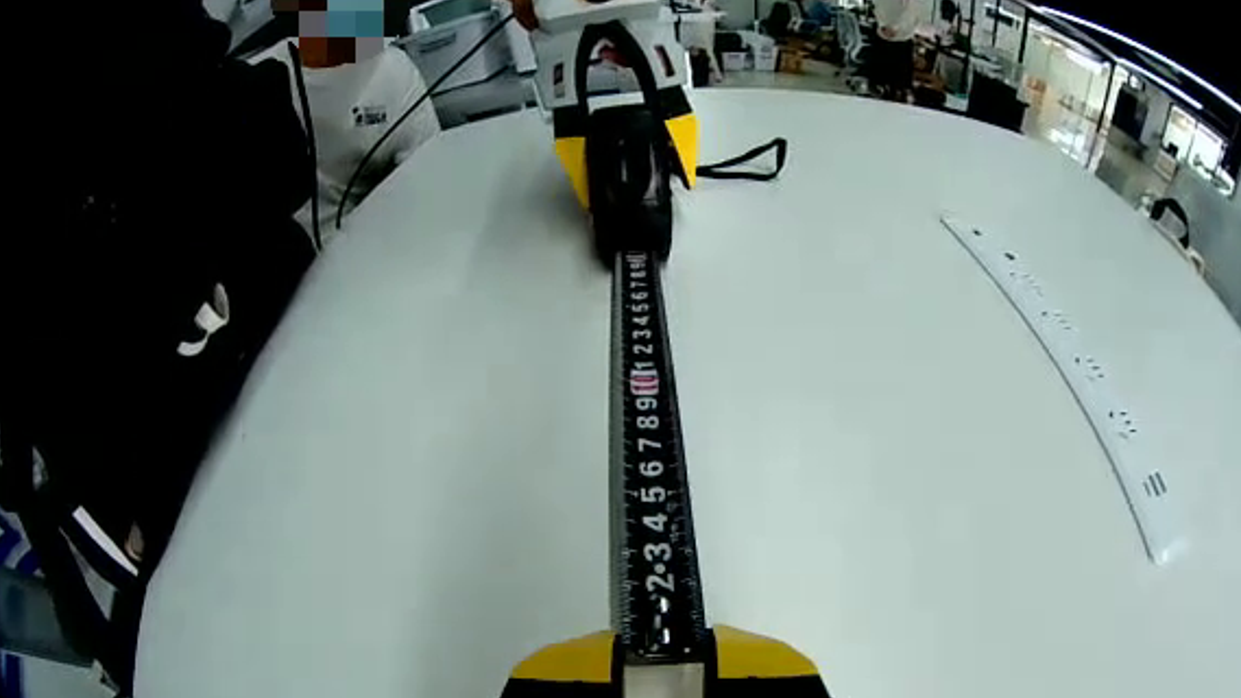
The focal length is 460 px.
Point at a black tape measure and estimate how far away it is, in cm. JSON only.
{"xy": [657, 600], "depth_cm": 12.1}
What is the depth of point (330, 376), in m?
0.220
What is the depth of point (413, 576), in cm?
14.8
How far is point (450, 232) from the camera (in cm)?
31.3
